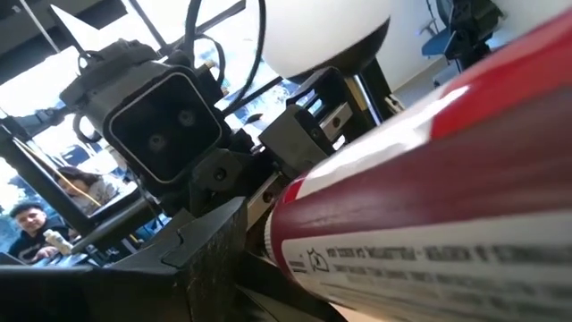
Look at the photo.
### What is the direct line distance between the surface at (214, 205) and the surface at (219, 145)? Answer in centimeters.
3.2 cm.

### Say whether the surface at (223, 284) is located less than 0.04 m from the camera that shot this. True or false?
False.

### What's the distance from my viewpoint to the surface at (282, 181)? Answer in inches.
5.9 in.

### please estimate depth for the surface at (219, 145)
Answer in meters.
0.151 m.

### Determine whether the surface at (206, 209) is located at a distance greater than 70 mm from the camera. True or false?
True.

